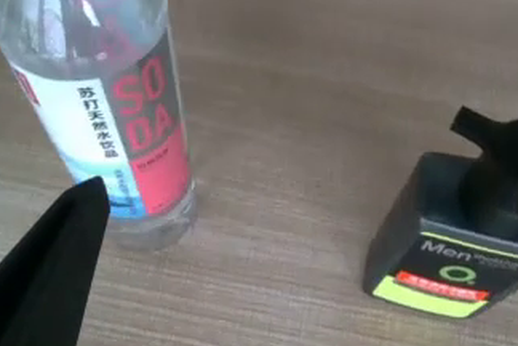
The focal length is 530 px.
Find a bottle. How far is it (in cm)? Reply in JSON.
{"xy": [75, 0], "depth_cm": 14.9}
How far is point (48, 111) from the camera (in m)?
0.180
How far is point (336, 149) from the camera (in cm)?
34.0
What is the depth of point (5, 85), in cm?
34.2
